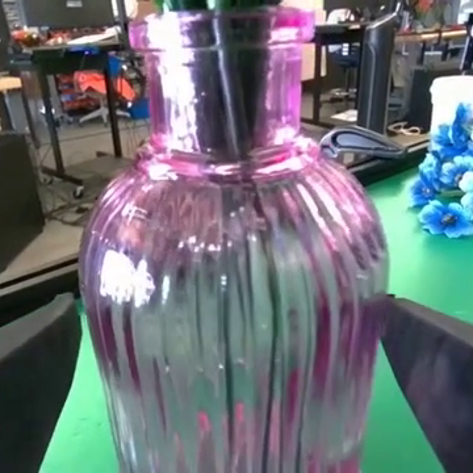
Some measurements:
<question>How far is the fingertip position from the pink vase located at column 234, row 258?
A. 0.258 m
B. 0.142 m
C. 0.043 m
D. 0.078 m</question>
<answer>C.</answer>
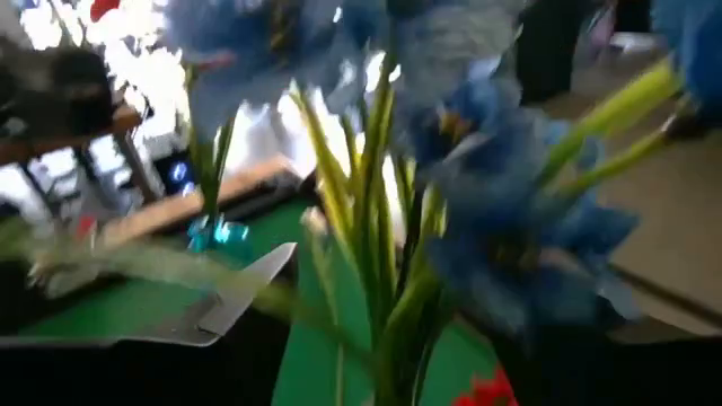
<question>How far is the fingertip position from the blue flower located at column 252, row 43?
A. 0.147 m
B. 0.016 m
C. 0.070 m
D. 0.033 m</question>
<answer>C.</answer>
